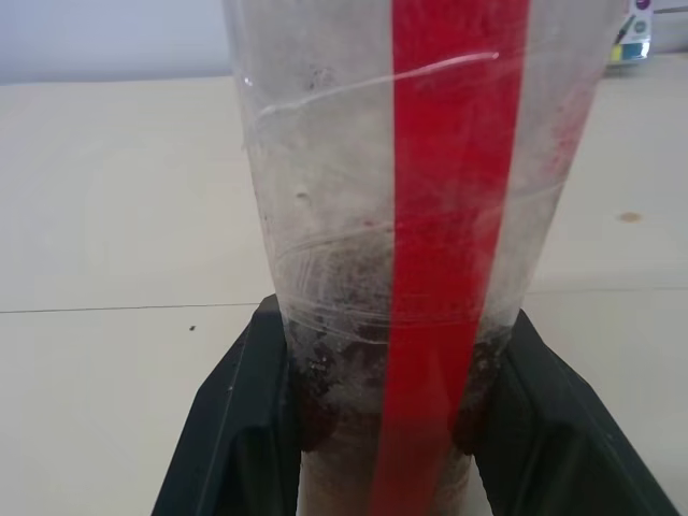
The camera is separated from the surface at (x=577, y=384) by 6.3 cm.
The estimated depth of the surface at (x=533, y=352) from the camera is 6.7 cm.
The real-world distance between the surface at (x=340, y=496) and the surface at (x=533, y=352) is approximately 4.1 cm.
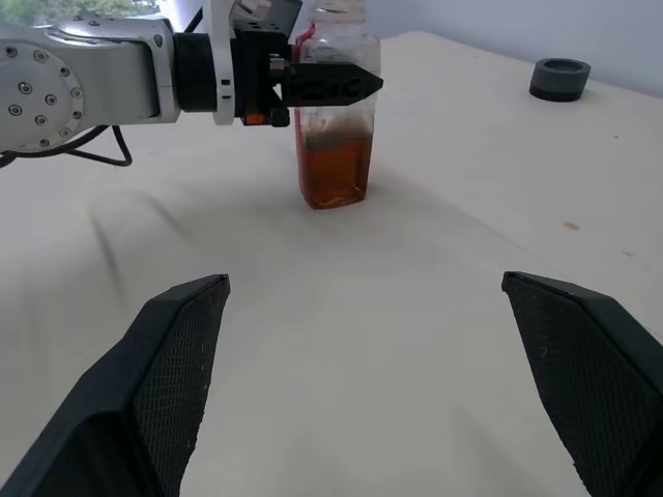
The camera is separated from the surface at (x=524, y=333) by 9.4 cm.
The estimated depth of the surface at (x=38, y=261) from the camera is 31.3 cm.
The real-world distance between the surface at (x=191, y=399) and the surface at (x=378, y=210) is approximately 28.8 cm.
